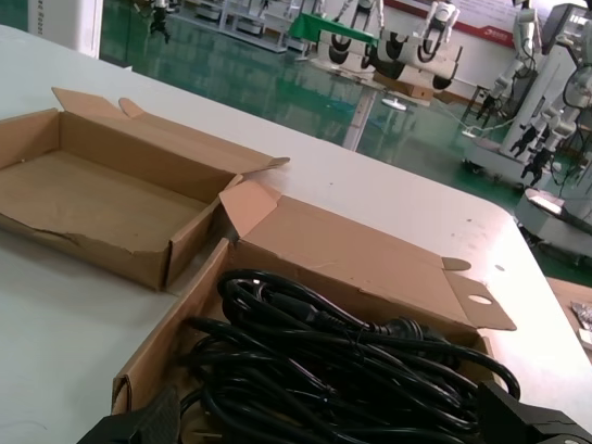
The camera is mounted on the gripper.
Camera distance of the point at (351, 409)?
280 mm
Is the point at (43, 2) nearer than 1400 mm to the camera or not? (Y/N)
N
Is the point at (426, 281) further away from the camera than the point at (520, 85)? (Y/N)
N
